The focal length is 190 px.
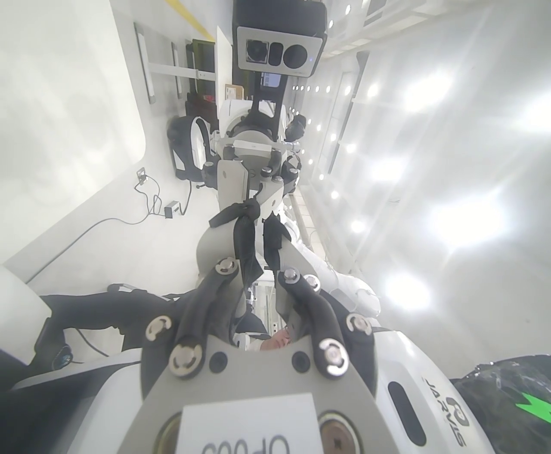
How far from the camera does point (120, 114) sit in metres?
0.373

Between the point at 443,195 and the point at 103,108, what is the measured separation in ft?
15.417

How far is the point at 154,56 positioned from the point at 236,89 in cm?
72.8

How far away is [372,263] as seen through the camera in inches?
184.48

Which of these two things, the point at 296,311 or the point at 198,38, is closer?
the point at 296,311

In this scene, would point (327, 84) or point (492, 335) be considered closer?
point (492, 335)

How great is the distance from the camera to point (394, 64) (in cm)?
408.7

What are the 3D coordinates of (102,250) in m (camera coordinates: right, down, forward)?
(-1.035, 0.158, 1.221)

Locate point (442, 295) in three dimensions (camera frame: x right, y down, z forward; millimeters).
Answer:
(3203, 1266, 3471)

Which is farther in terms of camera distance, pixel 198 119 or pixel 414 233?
pixel 414 233

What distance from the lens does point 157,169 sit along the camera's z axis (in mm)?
1838

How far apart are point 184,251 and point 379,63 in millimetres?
5768

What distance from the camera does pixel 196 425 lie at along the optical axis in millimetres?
47

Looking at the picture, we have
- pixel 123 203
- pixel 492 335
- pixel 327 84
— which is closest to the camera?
pixel 123 203

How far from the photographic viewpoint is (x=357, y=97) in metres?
4.921

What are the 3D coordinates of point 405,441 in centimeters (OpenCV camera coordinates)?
(19.7, 30.2, 26.9)

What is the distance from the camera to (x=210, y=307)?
7.6cm

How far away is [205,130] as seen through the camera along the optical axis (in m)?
2.175

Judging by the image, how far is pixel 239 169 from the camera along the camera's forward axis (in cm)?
13.3

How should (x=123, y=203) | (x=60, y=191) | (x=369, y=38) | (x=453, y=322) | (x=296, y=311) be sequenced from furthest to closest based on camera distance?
(x=369, y=38)
(x=453, y=322)
(x=123, y=203)
(x=60, y=191)
(x=296, y=311)

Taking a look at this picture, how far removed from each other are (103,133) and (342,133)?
6103 mm

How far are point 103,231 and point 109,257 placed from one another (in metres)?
0.184

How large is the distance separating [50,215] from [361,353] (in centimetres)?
37.5
